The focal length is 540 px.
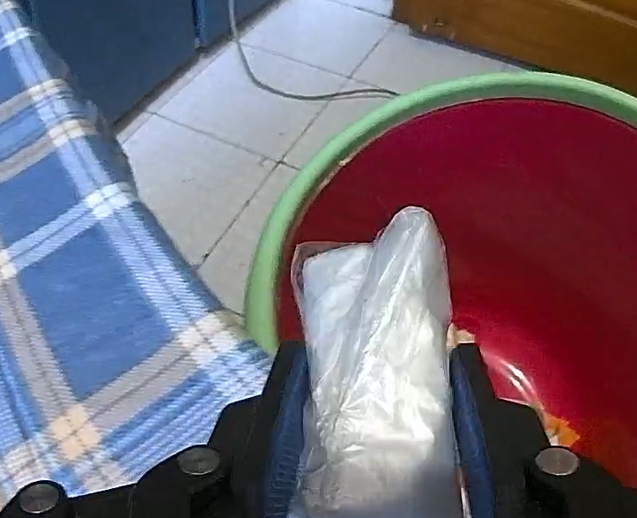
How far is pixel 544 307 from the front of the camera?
0.379 metres

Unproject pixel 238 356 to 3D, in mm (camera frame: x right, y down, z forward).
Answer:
(-23, 28, 151)

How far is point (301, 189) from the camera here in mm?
225

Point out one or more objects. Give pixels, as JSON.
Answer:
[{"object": "clear plastic bag", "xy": [375, 311]}]

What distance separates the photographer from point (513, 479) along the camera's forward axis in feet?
0.245

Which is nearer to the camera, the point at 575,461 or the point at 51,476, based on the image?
the point at 575,461

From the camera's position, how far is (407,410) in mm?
100

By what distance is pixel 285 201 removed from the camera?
22.1 centimetres

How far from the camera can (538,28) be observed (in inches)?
41.57

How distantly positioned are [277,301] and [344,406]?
10.4 centimetres

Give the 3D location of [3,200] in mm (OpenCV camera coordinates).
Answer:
(-122, -20, 184)

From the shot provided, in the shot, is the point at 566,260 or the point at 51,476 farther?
the point at 566,260

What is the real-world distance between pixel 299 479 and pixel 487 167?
9.11 inches

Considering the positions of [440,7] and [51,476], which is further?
[440,7]

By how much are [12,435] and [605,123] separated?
0.957 feet

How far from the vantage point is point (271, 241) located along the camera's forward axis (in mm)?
210

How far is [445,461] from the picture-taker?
0.324 ft

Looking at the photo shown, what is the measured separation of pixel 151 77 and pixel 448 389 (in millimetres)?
1042
